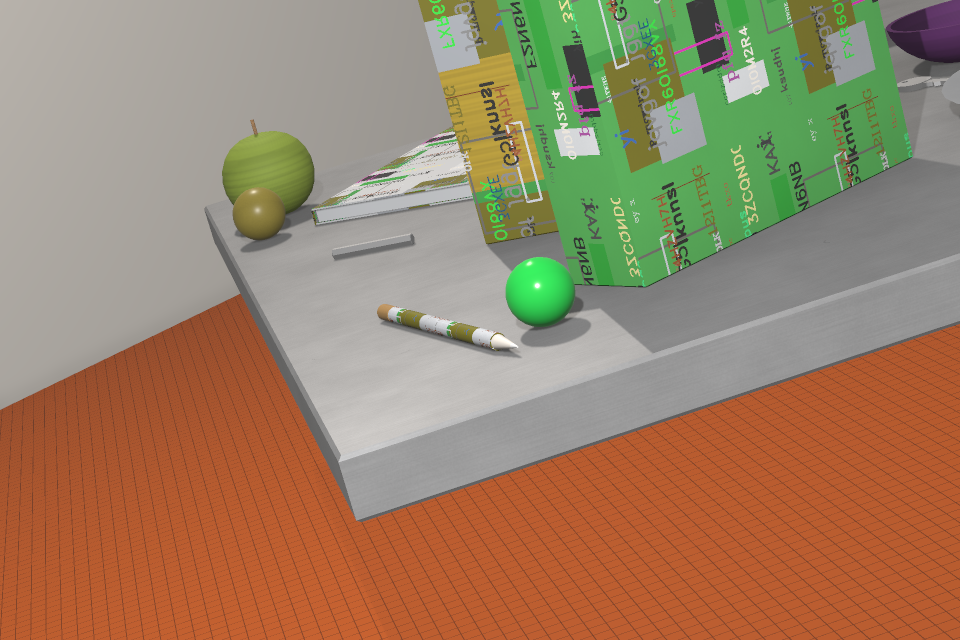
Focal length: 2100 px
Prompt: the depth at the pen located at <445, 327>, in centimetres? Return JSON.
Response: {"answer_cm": 98.4}

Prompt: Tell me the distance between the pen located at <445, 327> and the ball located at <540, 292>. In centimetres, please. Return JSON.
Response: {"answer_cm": 6.1}

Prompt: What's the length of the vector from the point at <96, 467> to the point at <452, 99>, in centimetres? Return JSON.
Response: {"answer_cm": 264.5}

